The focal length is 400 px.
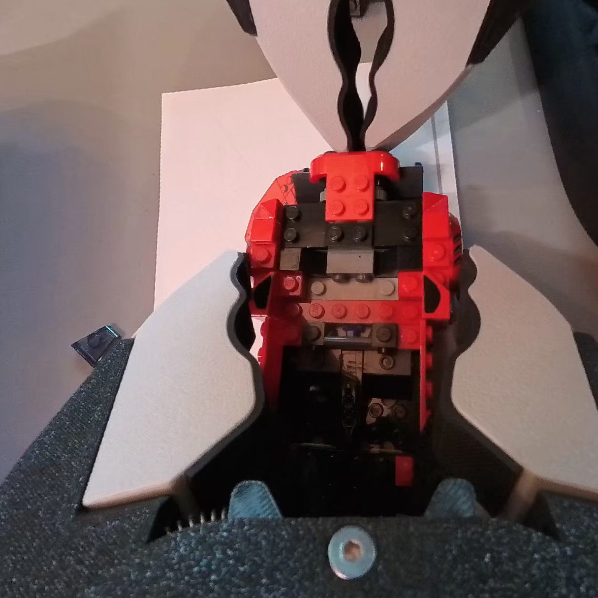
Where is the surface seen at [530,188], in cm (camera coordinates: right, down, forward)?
(8.8, -4.2, 13.7)

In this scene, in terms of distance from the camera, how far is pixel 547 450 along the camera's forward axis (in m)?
0.06

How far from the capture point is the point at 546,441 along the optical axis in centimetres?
6.3

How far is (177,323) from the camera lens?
3.90 inches

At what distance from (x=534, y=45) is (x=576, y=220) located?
72 mm

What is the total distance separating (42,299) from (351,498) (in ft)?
0.53

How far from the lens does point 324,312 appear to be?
136 mm

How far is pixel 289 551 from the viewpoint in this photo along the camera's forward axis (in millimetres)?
53

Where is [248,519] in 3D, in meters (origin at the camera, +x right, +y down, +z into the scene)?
(-0.006, 0.031, 0.060)

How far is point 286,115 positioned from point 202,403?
14.0cm

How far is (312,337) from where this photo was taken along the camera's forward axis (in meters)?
0.13

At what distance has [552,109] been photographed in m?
0.13

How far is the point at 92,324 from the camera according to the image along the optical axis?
7.37 inches

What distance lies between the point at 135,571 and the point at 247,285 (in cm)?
8.2

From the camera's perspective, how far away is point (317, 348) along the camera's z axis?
14.0 cm

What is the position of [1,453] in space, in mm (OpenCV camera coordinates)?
(-122, 63, 190)

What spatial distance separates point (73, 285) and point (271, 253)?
109 millimetres
